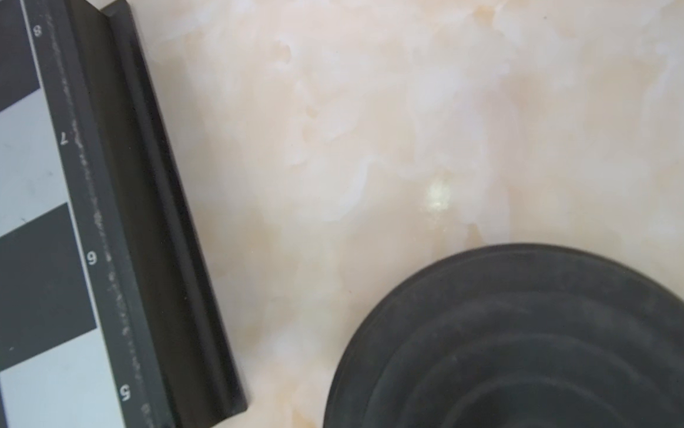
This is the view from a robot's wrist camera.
the spot at pixel (56, 282) depth from viewpoint = 11 centimeters
the spot at pixel (459, 344) distance from lens = 11 centimeters
distance from the spot at pixel (459, 344) to the spot at pixel (332, 334) = 4 centimeters
sensor-to-spot at pixel (332, 334) distance = 13 centimeters
